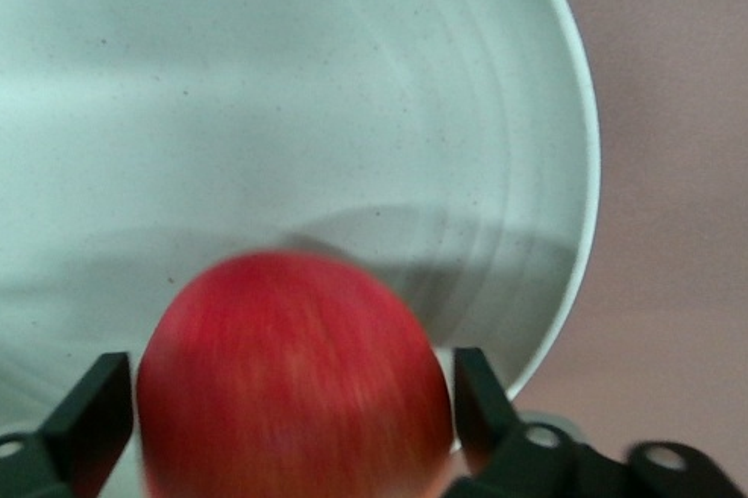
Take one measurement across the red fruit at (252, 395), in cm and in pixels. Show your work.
Real size: about 6.7 cm
Edge pixels: (137, 395), (446, 395)
Size in the image = 446 - 137 = 309 px
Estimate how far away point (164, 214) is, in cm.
15.9
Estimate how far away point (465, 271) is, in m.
0.160
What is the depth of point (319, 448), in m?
0.108
